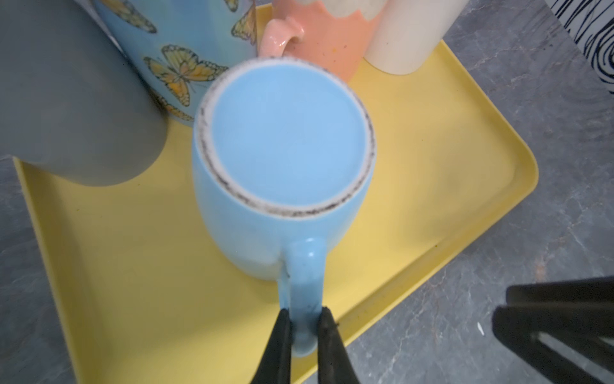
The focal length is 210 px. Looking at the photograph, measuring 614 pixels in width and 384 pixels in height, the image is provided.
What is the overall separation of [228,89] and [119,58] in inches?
3.88

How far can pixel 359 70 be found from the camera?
0.221m

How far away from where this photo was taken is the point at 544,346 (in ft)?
0.307

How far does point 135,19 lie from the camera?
0.315 ft

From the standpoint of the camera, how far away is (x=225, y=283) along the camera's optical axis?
0.487 ft

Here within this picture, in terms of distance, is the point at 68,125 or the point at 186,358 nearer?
the point at 68,125

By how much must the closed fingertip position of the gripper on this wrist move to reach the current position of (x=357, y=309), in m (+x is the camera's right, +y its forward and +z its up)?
(0.039, 0.062, -0.026)

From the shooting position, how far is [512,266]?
0.192m

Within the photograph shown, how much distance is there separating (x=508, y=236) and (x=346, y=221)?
211 mm

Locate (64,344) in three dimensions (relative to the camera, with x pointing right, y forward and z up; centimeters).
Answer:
(-14.4, 12.8, -8.3)

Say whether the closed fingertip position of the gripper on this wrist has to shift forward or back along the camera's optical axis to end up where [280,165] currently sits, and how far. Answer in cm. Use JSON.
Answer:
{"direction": "back", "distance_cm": 2.6}

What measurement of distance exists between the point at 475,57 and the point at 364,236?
0.262m

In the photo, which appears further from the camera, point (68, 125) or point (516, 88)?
point (516, 88)

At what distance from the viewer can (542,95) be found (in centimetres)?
26.2

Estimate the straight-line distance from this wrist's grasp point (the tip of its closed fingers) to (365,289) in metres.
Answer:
0.084

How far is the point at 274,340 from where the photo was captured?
0.239 feet

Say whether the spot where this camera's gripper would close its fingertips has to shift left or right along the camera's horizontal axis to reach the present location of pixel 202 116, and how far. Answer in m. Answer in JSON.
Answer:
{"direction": "left", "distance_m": 0.031}

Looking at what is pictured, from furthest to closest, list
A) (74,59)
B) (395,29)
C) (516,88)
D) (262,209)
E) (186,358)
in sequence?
(516,88) → (395,29) → (186,358) → (74,59) → (262,209)

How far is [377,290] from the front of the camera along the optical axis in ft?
0.535

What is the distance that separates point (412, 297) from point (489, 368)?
2.98 inches

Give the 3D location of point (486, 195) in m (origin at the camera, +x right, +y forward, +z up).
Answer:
(0.172, 0.203, 0.000)

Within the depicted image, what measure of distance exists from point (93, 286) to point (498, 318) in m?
0.231

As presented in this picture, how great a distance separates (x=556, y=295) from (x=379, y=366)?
114 millimetres

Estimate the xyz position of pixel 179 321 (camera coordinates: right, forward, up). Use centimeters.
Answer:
(-8.0, 13.8, -7.5)

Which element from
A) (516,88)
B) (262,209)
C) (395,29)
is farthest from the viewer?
(516,88)

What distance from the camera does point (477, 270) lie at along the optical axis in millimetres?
185

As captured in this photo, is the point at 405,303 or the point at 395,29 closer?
the point at 405,303
